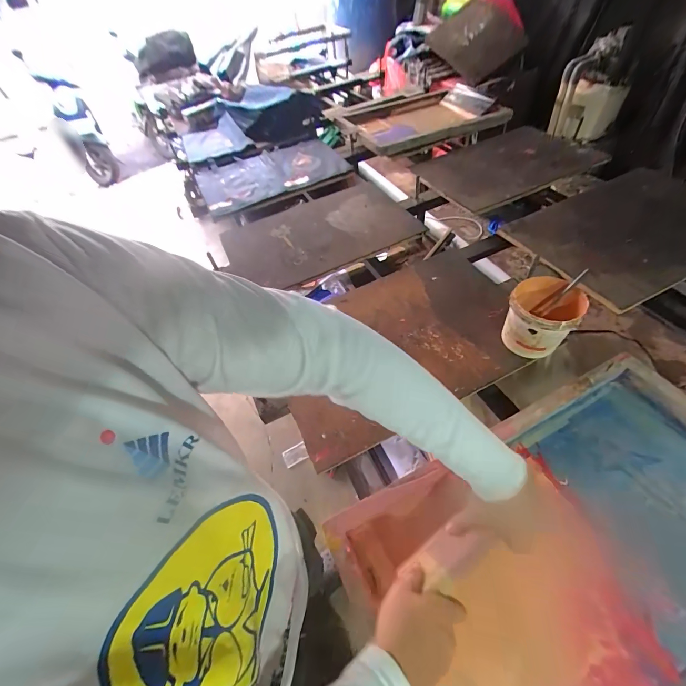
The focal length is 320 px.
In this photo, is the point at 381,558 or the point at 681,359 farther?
the point at 681,359

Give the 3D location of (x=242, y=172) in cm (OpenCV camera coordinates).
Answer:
(-43.8, -74.3, 137.3)

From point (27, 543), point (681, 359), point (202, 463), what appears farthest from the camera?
point (681, 359)

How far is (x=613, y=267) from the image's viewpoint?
80.3 centimetres

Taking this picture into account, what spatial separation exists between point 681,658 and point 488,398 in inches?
16.94

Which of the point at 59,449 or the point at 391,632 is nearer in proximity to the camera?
the point at 59,449

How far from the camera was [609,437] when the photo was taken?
564mm

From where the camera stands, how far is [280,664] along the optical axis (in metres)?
0.35

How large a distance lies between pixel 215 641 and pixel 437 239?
2.34 m

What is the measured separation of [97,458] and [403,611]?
35.6 centimetres

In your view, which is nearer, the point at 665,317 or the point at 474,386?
the point at 474,386

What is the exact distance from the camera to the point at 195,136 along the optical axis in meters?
1.71

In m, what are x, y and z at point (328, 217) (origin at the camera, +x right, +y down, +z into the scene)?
(-0.054, -0.450, 1.126)

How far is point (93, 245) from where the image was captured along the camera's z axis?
19.8 cm

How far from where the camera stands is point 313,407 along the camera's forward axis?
2.179 feet

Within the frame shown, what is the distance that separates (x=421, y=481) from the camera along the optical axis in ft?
1.70

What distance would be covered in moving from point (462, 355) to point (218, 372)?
0.58 m

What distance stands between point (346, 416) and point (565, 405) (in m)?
0.41

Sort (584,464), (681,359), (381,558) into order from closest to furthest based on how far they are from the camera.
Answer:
1. (381,558)
2. (584,464)
3. (681,359)

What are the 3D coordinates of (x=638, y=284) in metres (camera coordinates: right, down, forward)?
(0.736, -0.145, 0.786)

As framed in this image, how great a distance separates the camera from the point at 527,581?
0.45 meters

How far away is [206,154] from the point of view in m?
1.68

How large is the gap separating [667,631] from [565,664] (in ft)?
0.46
